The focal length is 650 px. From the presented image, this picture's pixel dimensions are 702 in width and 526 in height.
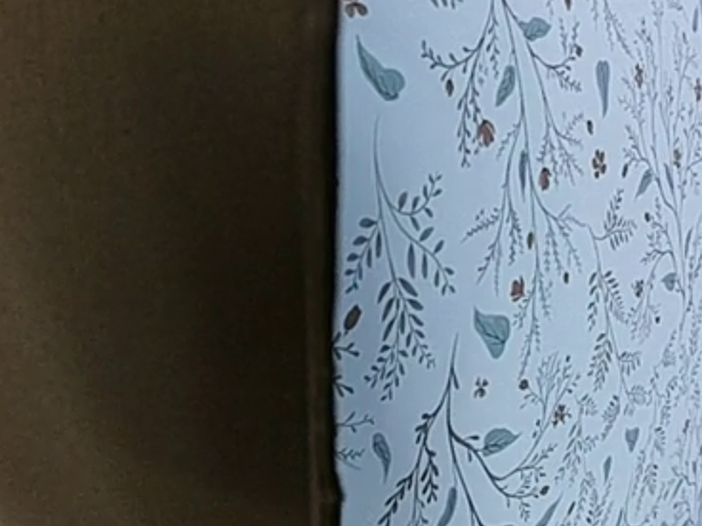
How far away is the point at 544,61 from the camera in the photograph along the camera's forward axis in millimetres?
299

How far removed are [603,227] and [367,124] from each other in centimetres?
19.6

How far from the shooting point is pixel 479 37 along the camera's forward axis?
0.26 meters

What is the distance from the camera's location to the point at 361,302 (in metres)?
0.23

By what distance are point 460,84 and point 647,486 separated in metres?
0.41

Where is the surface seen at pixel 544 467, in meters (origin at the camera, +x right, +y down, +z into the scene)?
(0.112, 0.118, 0.352)

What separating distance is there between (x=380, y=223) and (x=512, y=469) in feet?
0.56

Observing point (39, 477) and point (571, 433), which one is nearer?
point (39, 477)

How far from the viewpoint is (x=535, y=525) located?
1.171 ft

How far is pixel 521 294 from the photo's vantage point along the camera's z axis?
1.003ft

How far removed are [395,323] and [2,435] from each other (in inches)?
6.09

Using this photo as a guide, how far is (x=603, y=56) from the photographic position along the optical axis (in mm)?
340

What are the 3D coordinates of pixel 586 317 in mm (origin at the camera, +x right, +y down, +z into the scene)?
(135, 32, 358)

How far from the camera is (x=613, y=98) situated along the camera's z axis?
1.155ft

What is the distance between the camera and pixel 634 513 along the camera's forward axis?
47.8 centimetres

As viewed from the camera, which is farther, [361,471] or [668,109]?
[668,109]

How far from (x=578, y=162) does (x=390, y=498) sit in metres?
0.20

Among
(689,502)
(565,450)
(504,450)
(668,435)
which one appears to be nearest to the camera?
(504,450)

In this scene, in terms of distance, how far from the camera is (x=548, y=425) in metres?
0.35

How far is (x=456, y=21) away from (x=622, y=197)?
7.10 inches

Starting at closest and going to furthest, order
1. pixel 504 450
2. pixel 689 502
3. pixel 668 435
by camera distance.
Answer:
pixel 504 450
pixel 668 435
pixel 689 502

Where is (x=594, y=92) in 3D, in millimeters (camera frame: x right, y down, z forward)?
(135, -93, 334)

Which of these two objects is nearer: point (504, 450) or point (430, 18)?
point (430, 18)
